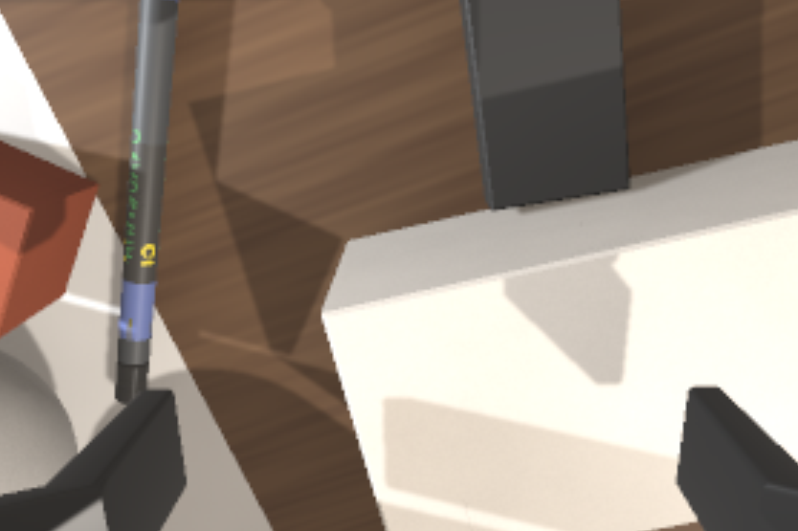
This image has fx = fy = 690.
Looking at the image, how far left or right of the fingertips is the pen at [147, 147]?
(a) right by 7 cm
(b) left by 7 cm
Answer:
(b)
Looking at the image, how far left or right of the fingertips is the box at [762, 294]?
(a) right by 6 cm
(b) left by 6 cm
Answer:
(a)
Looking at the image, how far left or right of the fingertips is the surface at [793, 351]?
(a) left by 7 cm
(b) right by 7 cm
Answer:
(b)
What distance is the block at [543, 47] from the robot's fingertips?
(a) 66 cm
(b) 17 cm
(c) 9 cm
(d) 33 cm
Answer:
(c)
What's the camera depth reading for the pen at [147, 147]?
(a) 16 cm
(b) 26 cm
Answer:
(a)
